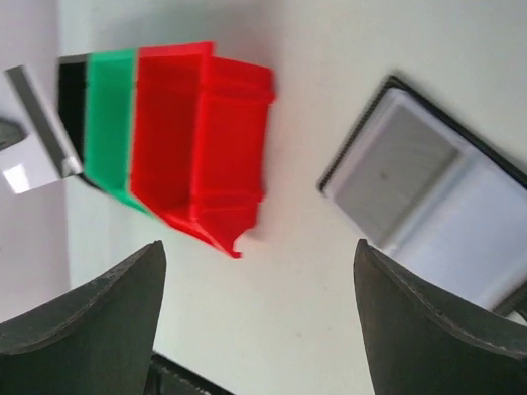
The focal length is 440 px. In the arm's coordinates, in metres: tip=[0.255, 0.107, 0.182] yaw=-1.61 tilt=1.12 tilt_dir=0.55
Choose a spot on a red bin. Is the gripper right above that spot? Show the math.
Red bin: at (204, 97)
Going straight down, the gripper lands at: (472, 223)
Offset right in the image ≈ -0.172 m
Offset up in the image ≈ 0.089 m
Image right, in the arm's axes = (cos(yaw), sin(yaw)) = (cos(-1.61), sin(-1.61)) = (-0.039, -0.999)
Image up, in the arm's axes = (-sin(yaw), cos(yaw)) = (0.999, -0.039)
Move = offset right × image right + offset up × image up = -0.172 × (-0.039, -0.999) + 0.089 × (0.999, -0.039) = (0.096, 0.168) m
Target = tip + move = (0.255, 0.107) + (0.096, 0.168) = (0.351, 0.275) m
Length of the move = √(0.096² + 0.168²) = 0.193 m
Lined up (within 0.02 m)? 0.193 ≥ 0.02, so no
